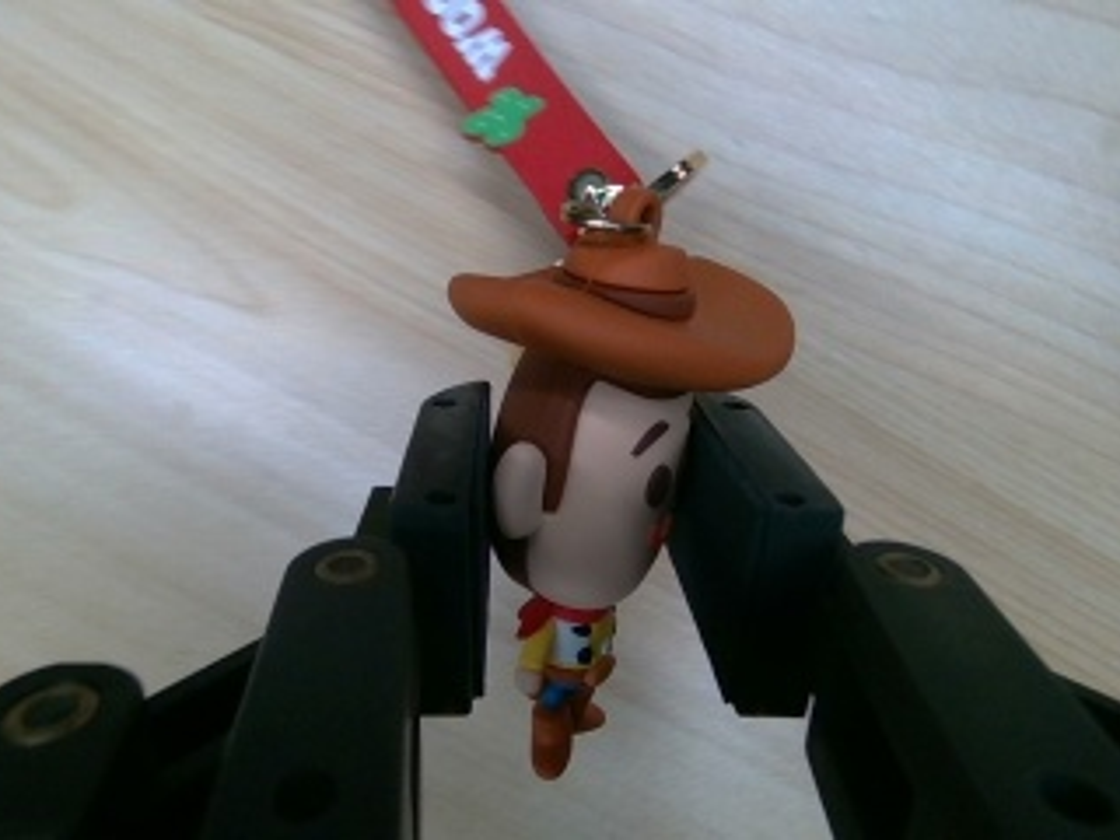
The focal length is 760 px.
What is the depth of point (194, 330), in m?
0.16
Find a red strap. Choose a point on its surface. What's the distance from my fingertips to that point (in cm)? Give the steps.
Where the fingertips would meet: at (580, 464), depth ≈ 11.2 cm
Red strap: at (533, 124), depth ≈ 12.8 cm
Ahead = object depth − fingertip depth = 12.8 − 11.2 = 1.6 cm
Right of the fingertips ≈ -0.7 cm
Down from the fingertips ≈ -5.6 cm
Total distance = √(ahead² + right² + down²) = √(1.6² + (-0.7)² + (-5.6)²) = 5.9 cm
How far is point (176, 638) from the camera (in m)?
0.17
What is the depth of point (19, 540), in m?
0.17
